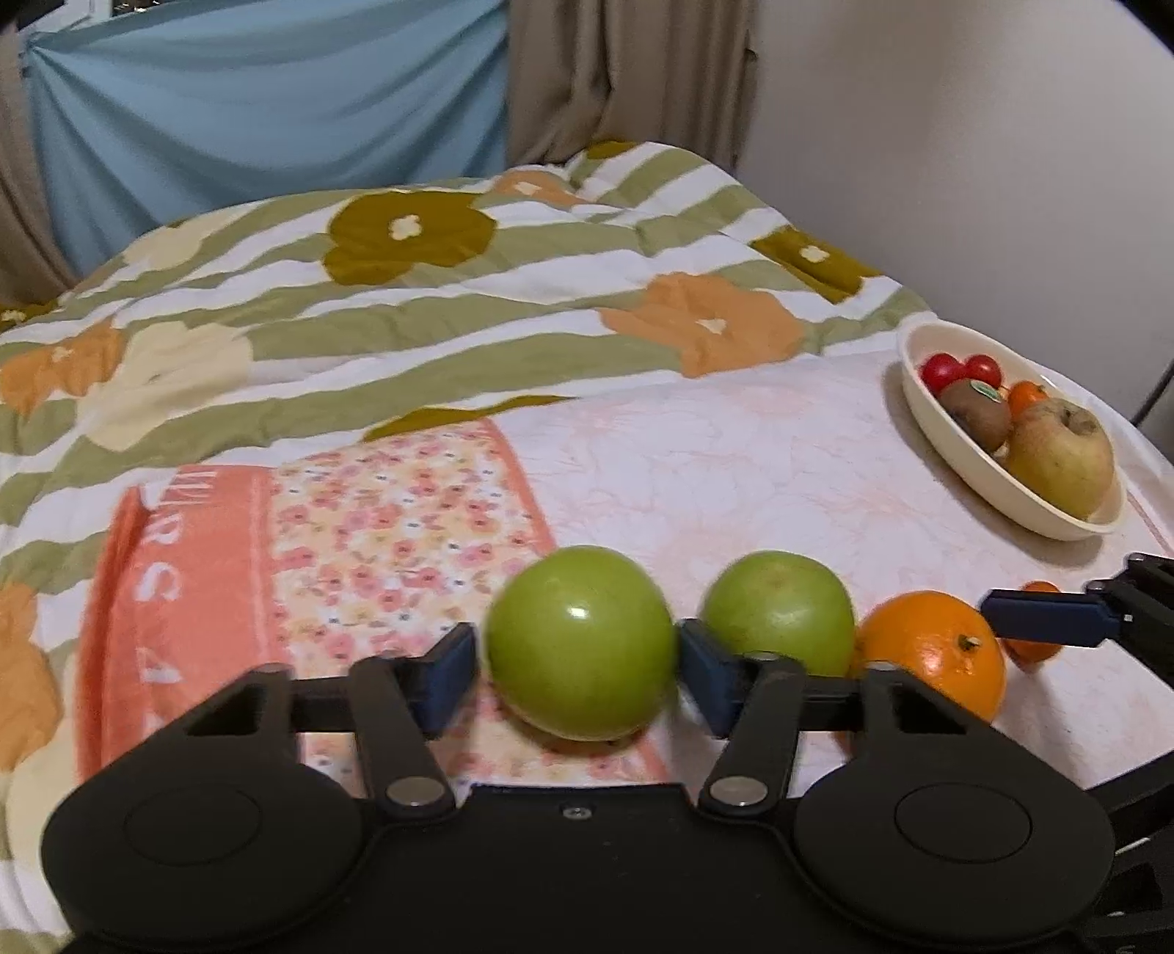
To reach the round green apple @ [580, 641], the small orange fruit @ [931, 634] would have to move horizontally in the image, toward the left.
The side of the image the bed cover @ [246, 343] must move toward to reach the small orange fruit @ [931, 634] is the right.
depth from camera, the small orange fruit @ [931, 634] vs the bed cover @ [246, 343]: closer
the bed cover @ [246, 343] is the destination; in depth from the camera, the round green apple goes farther
Toward the small orange fruit @ [931, 634], the bed cover @ [246, 343] must move in the image in this vertical direction: down.
The way the round green apple must go, vertically in the frame, to land at the bed cover @ [246, 343] is up.
